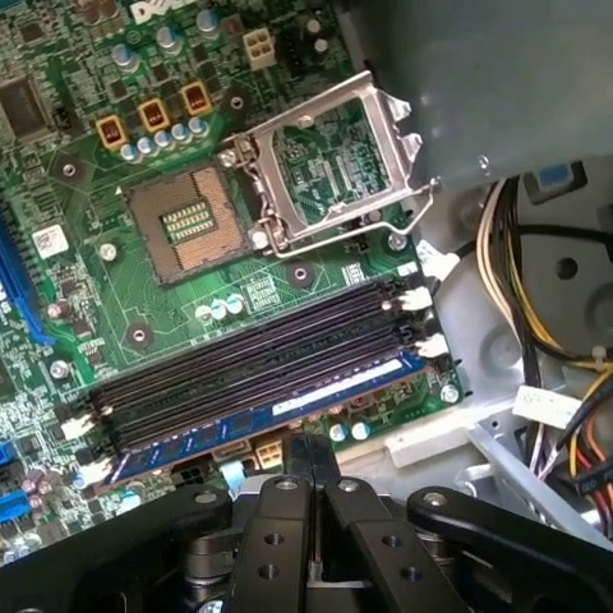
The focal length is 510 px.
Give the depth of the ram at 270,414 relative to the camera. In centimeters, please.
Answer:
20.1 centimeters.
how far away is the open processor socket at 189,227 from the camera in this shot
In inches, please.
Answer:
8.4 inches.
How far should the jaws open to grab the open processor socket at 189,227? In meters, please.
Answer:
0.039 meters.
